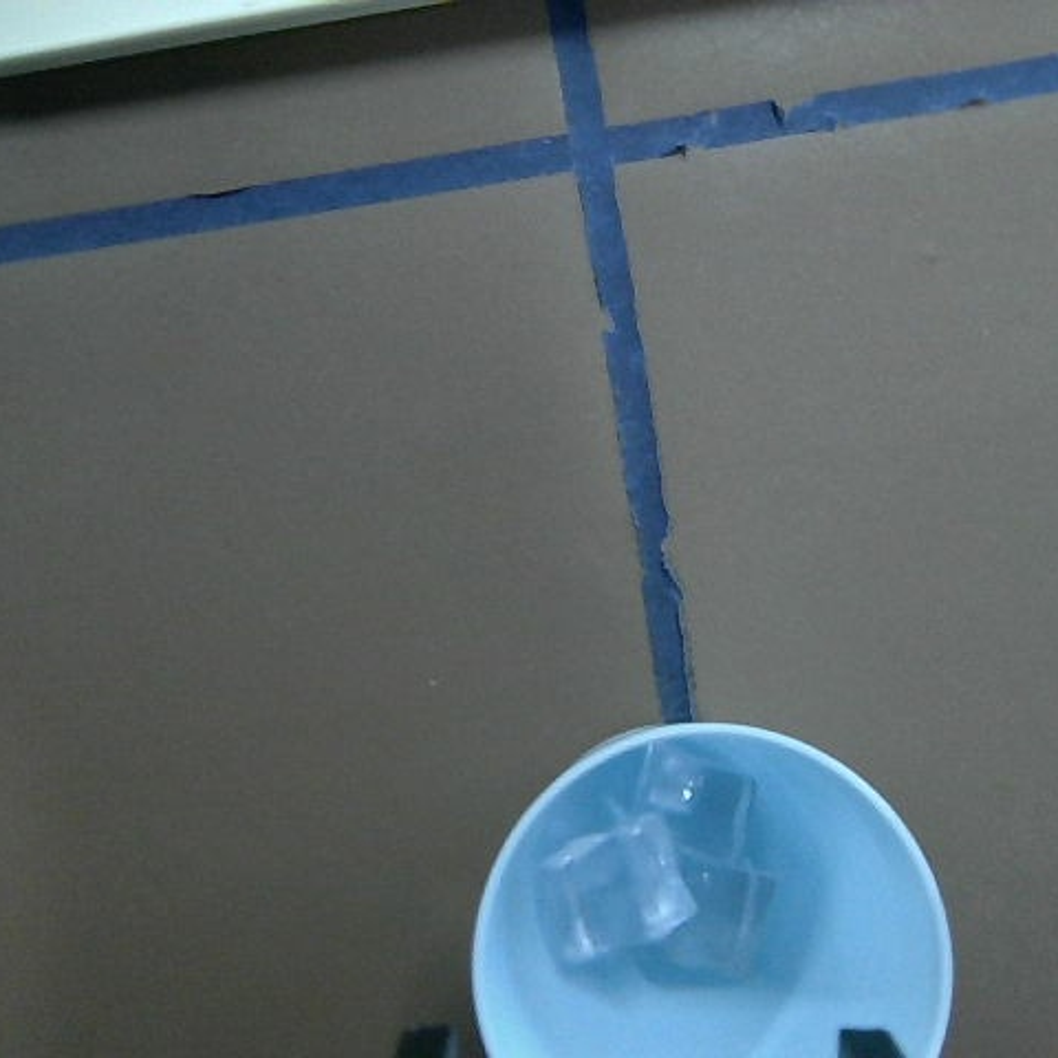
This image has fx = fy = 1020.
(1) What gripper opening do I need for the ice cube at x=704, y=799 (millimetres)? Number only.
Solution: 26
(2) What's the z-distance of the ice cube at x=704, y=799 from the camera (millimetres)? Number only.
Solution: 234
